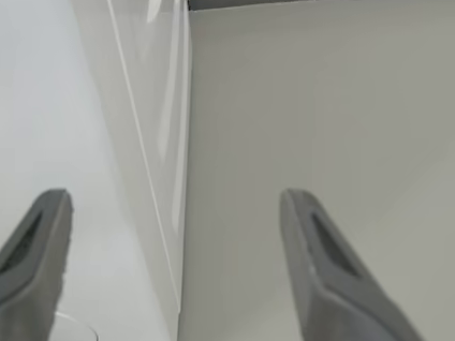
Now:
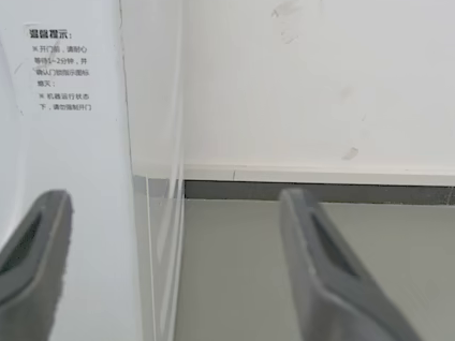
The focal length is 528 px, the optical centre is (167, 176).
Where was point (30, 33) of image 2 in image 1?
out of view
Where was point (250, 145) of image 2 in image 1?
out of view
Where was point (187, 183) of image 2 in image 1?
out of view
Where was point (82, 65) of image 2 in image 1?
out of view
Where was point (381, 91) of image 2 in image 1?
out of view
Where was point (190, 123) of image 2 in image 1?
out of view
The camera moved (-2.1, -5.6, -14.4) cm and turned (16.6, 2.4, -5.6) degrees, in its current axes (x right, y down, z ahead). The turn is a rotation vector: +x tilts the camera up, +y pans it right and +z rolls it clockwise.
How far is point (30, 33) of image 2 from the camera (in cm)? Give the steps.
Match in image 1: out of view, so can't triangulate
Depth ≈ 27.4 cm
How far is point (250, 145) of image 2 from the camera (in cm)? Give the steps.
Match in image 1: out of view, so can't triangulate
Depth ≈ 97.2 cm
